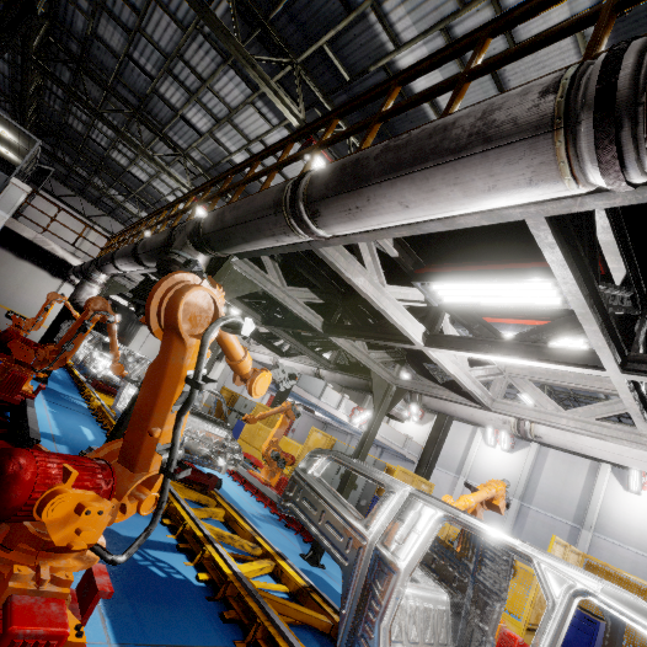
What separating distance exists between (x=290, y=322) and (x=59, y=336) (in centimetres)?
1884

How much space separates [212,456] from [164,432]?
18.9ft

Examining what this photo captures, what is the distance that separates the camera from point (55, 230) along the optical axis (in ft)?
84.2

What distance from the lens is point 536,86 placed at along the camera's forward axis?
5.45ft

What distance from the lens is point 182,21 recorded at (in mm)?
9925

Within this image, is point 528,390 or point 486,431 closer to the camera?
point 528,390

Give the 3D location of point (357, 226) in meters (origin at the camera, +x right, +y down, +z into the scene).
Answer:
(0.24, -0.65, 2.73)

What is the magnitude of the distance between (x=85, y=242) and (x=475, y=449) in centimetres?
3016

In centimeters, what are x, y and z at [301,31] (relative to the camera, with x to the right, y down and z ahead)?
(-43, -606, 864)

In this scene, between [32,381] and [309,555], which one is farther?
[32,381]

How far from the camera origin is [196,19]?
957cm

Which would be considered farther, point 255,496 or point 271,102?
point 271,102

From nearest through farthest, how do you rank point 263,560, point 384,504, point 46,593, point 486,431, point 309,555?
point 46,593, point 384,504, point 263,560, point 309,555, point 486,431

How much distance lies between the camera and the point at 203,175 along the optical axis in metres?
15.9

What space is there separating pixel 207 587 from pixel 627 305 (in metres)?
4.81

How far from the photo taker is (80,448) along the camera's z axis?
6.67 m

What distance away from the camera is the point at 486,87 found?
780 centimetres

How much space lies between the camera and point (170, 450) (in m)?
2.17

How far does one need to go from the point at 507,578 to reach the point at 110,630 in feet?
11.2

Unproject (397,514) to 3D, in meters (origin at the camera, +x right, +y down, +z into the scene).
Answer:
(0.58, 1.48, 2.94)

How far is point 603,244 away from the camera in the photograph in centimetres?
286

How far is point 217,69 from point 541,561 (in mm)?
12252

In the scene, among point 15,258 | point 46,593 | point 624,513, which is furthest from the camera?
point 624,513
